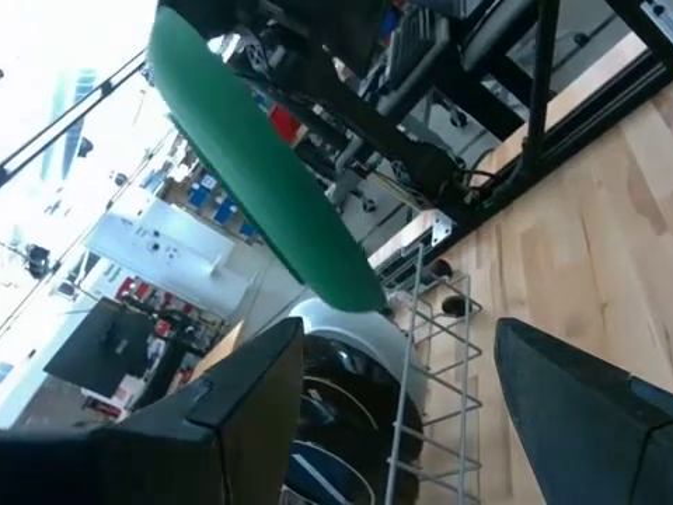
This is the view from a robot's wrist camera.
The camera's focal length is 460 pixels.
Operator: In this picture, how far from the camera is the spot at (170, 331)? A rough figure will do.
Robot: 3.0 meters
Operator: Camera-to-spot at (530, 23) range? A rough figure will do.
Robot: 1.0 meters
Operator: The spot at (196, 218) or the spot at (512, 434), which one's closer?
Robot: the spot at (512, 434)
Operator: How far is the spot at (512, 434) away from the spot at (4, 394)? A rough figure will do.
Robot: 4.9 meters
